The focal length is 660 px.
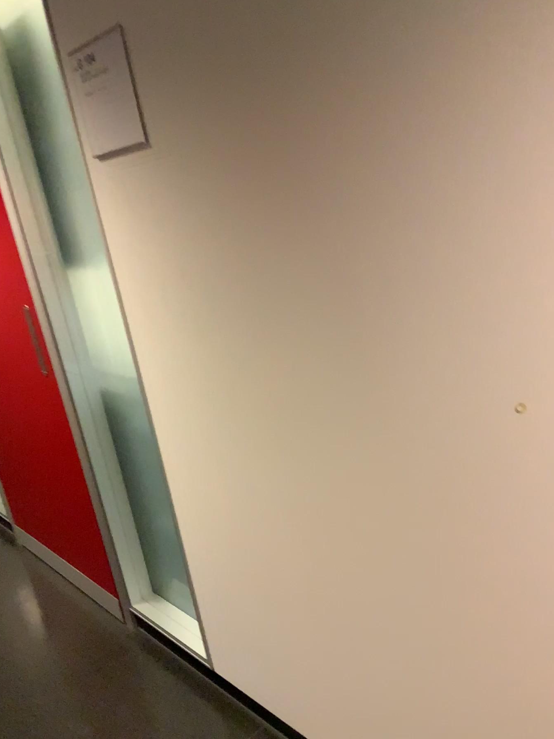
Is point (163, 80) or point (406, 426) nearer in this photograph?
point (406, 426)

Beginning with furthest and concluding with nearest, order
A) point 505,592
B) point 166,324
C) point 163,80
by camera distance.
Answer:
point 166,324 > point 163,80 > point 505,592

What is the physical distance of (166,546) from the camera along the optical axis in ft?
6.93

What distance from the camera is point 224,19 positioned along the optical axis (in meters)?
1.02

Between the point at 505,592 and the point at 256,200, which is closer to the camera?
the point at 505,592

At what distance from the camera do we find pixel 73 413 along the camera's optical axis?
2.06 meters

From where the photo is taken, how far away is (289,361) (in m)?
1.17

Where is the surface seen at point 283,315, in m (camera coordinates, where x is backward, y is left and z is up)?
(-1.14, -0.01, 0.09)

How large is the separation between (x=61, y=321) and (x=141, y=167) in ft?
2.59

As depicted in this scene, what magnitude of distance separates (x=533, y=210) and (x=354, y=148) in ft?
0.91

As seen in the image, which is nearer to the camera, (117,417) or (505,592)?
(505,592)

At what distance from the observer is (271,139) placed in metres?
1.03

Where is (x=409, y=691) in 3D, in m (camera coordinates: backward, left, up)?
(-1.25, -0.25, -0.61)

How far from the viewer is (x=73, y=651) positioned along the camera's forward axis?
2.20 meters

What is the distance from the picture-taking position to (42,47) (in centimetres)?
171

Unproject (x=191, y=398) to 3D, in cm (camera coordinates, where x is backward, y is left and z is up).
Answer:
(-150, 20, -7)

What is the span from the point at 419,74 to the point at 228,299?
58 centimetres

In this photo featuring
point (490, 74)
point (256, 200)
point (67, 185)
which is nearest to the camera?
point (490, 74)

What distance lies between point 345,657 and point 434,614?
0.34 meters

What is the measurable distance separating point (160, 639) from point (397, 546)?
1286 mm

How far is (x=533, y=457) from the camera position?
0.87 m

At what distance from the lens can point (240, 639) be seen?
1.72 metres

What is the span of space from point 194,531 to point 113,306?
0.70 metres
